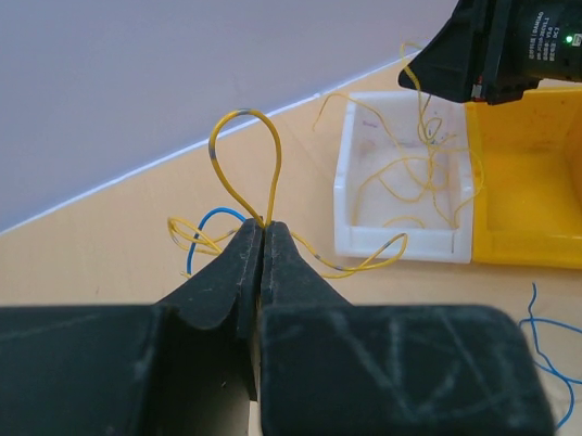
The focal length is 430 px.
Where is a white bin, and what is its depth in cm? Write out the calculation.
Pixel: (438, 238)
Endpoints: (337, 172), (471, 177)
Span in pixels = √((471 − 337)² + (177 − 172)²) = 134 px
Physical span ≈ 11.8 cm
Depth = focal length × physical span / span in pixels = 430 × 11.8 / 134 = 37.9 cm
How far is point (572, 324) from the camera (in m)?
0.35
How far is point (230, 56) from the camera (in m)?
0.54
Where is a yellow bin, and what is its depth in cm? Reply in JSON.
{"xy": [552, 202], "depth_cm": 42.2}
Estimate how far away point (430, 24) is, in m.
0.62
